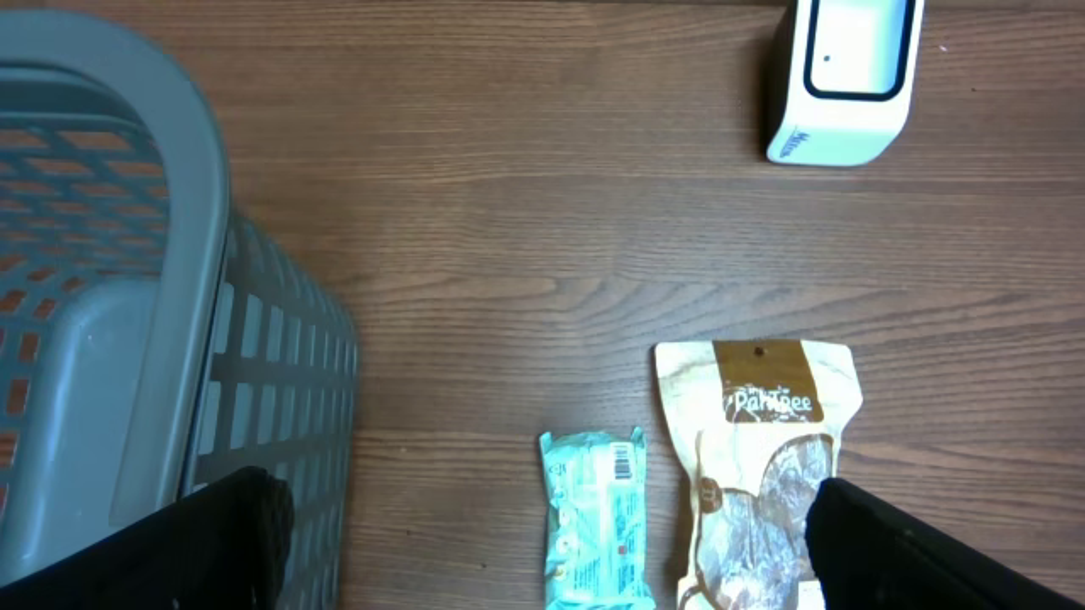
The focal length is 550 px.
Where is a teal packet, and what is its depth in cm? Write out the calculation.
Pixel: (594, 463)
Edge pixels: (548, 522), (644, 518)
Size in pixels = √((644 − 548)² + (522 − 518)²) = 96 px
Actual size ≈ 6.8 cm
Depth = focal length × actual size / size in pixels = 550 × 6.8 / 96 = 39.0 cm
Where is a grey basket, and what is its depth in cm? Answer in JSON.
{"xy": [178, 348], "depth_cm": 15.2}
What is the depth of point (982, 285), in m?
0.435
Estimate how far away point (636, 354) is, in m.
0.428
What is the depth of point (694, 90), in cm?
46.8
